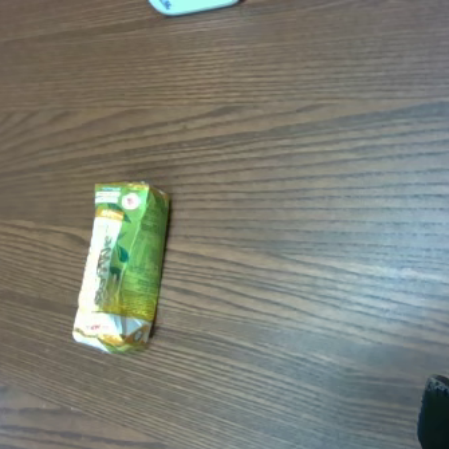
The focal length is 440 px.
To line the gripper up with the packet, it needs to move 0.069 metres to the left.
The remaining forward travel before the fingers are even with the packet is 0.221 metres.
